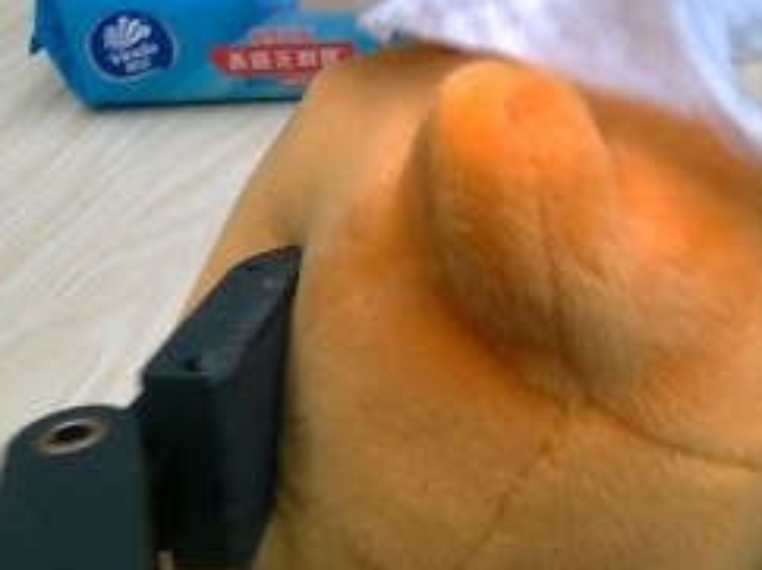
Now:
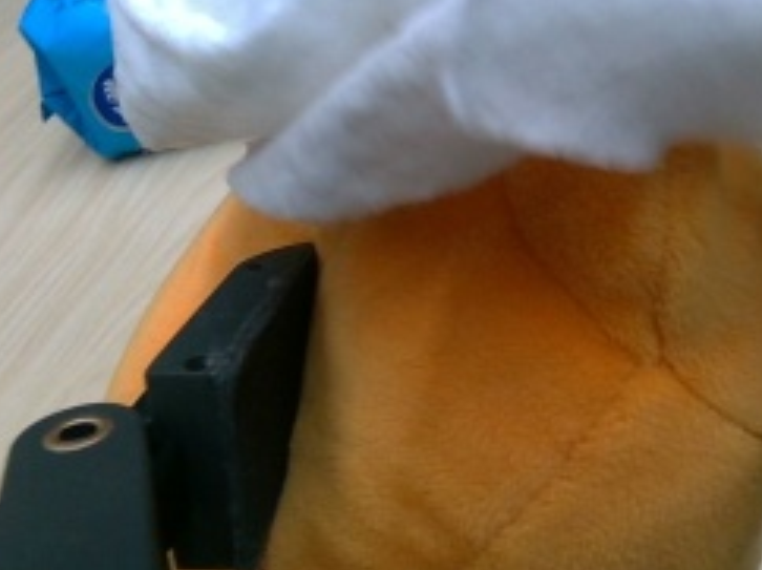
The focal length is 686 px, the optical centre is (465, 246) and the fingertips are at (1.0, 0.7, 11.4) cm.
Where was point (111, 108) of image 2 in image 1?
[107, 56]
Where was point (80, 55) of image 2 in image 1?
out of view
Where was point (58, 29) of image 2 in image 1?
out of view
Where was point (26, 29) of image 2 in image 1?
out of view
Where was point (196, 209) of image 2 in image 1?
[182, 172]
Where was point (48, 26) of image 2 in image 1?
out of view
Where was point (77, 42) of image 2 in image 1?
out of view
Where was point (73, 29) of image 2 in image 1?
out of view
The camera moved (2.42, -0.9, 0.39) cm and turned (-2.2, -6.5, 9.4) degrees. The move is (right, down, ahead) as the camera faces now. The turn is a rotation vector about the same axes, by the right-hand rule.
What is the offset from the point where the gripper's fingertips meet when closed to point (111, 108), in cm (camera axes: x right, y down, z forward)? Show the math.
Match in image 1: (107, 56)
Lens distortion: small
With the camera's turn undone = (107, 56) rotated by (2.2, 6.5, -9.4) degrees = (171, 91)
Shift in x = 171 - 111 = 60 px
Pixels from centre = 171 - 465 = -294 px
Depth = (focal length × move right - pixels from centre × move ahead) / shift = (686 × 2.42 - (-294) × 0.39) / 60 = (1660.12 - (-114.66)) / 60 = 1774.78 / 60 = 29.6 cm
Right of the camera ≈ -15.4 cm
Down from the camera ≈ -6.0 cm
Offset = (right, down, depth) - fingertips = (-15.4, -6.0, 29.6) - (1.0, 0.7, 11.4) = (-16.4, -6.7, 18.2) cm
Between the fingers? no
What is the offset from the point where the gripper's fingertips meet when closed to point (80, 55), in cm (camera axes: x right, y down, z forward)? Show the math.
Match in image 1: out of view, so can't triangulate
Estimated depth ≈ 27.8 cm
Right of the camera ≈ -15.8 cm
Down from the camera ≈ -7.8 cm
Offset = (right, down, depth) - fingertips = (-15.8, -7.8, 27.8) - (1.0, 0.7, 11.4) = (-16.8, -8.5, 16.4) cm
Between the fingers? no
